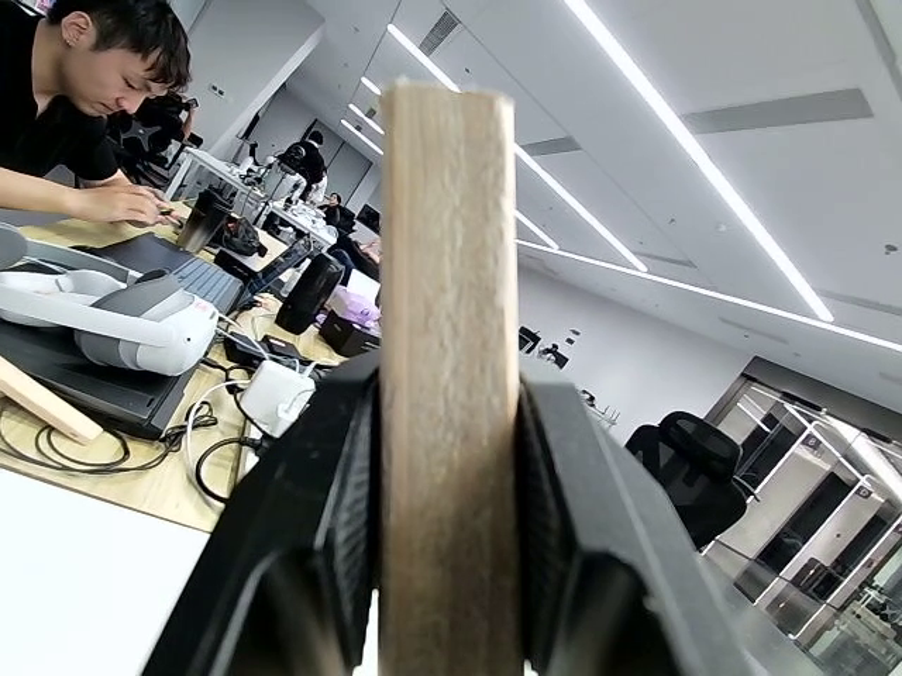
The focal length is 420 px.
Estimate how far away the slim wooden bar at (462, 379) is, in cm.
7.2
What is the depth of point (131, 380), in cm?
51.1
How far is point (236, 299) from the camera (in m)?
1.035
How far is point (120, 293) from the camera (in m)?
0.484
